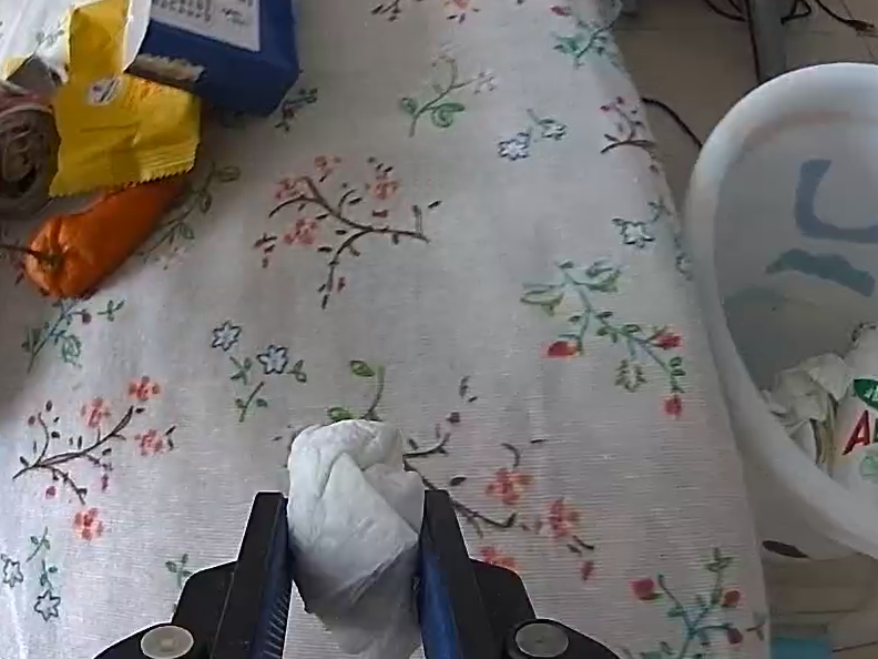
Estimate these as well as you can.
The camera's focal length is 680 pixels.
Which direction, right or left, in the image should the yellow packet near [124, 131] be carried to place it onto the white tissue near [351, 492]? -> right
If this were one lens of a stereo pair, which would show the larger disparity between left and right images: the white tissue or the yellow packet near [124, 131]? -> the white tissue
With pixel x growing to the right, is the x of the white tissue minus the x of the yellow packet near [124, 131] positive or negative? -> positive
To get the white bin near [857, 192] centred in the shot as soon as possible, should the camera turn right or left? -> right
If the camera swivels sideways, in which direction, left or right, does the white bin near [857, 192] get centred before it is lost? -> right
